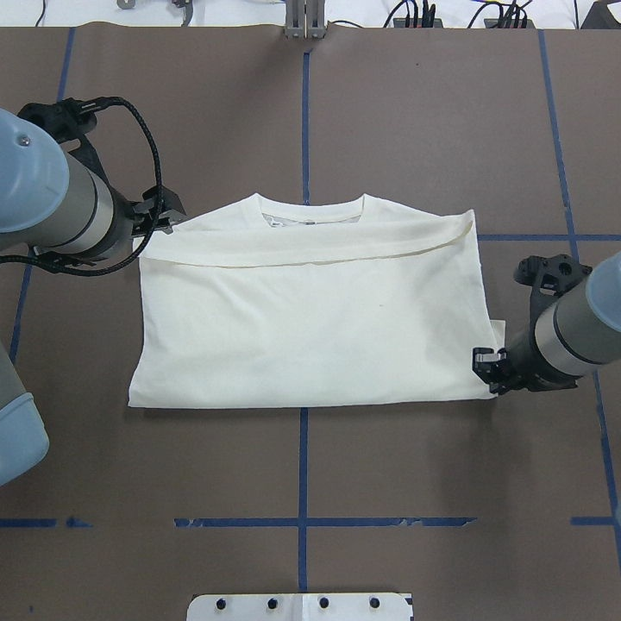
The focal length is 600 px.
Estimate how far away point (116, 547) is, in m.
0.741
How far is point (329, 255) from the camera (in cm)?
88.0
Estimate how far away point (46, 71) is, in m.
1.000
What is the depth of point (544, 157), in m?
0.953
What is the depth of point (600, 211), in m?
0.925
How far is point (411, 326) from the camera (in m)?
0.825
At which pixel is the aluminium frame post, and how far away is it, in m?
(305, 19), 0.992 m
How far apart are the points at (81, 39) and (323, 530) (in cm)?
88.2
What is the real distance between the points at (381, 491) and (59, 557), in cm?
40.5
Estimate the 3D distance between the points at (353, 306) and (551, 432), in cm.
31.3
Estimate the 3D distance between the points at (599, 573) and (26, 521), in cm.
71.4
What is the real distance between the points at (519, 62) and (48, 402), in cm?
91.2
